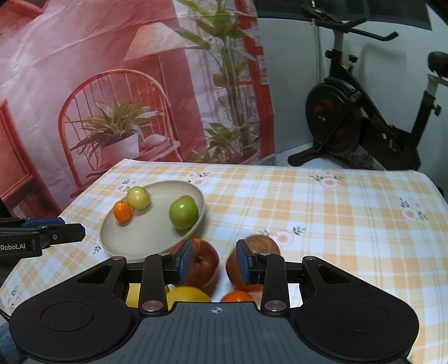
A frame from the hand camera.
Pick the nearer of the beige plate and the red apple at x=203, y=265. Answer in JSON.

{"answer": "red apple"}

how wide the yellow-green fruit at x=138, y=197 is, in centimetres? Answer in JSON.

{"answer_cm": 4.4}

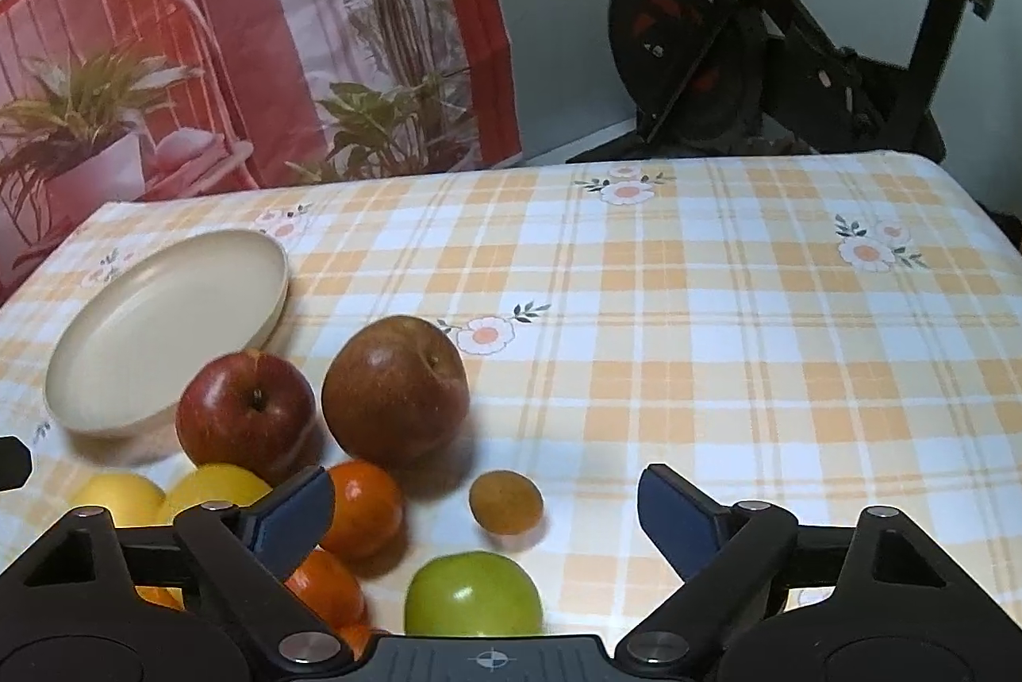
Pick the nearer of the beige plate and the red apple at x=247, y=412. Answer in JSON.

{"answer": "red apple"}

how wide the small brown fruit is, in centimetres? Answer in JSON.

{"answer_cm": 2.9}

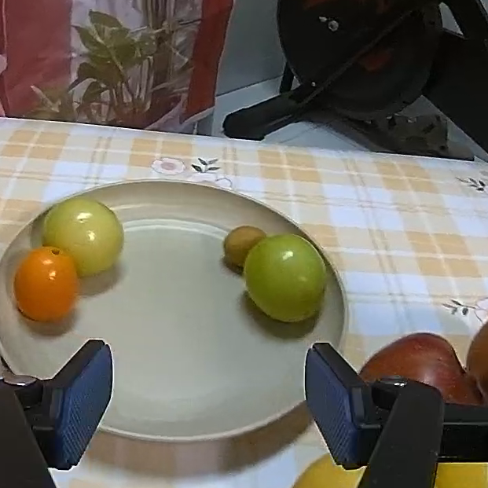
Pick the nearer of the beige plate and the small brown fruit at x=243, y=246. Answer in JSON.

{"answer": "beige plate"}

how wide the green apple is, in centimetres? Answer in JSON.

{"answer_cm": 4.8}

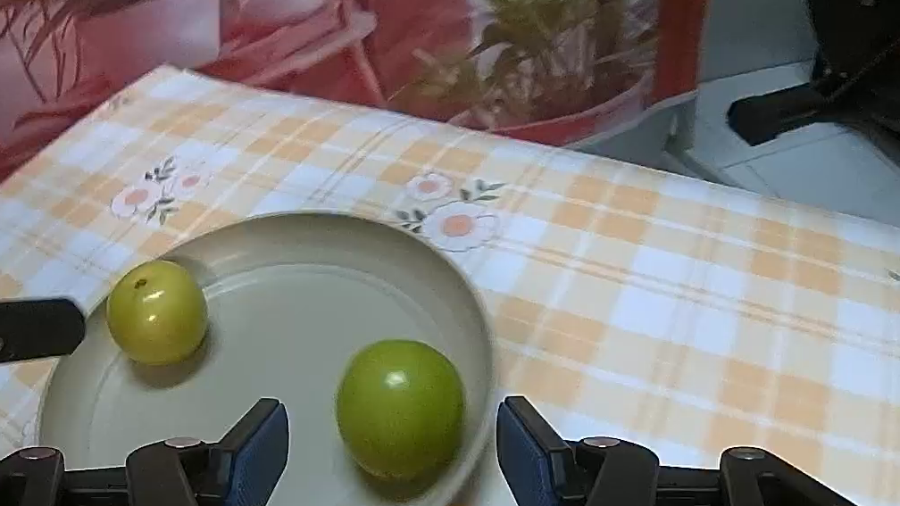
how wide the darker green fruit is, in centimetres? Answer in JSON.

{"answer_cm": 4.5}

